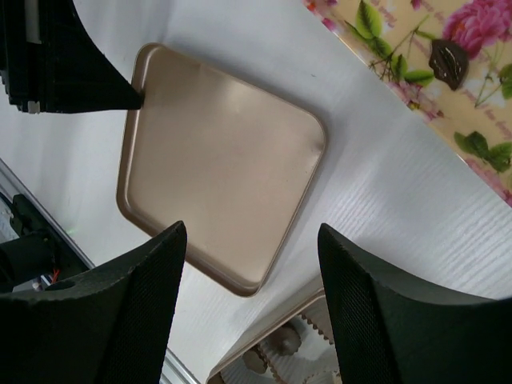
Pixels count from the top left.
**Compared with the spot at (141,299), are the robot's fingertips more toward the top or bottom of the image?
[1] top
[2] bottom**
1

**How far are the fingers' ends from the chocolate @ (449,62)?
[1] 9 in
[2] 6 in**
2

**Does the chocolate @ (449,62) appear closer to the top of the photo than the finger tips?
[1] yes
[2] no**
1

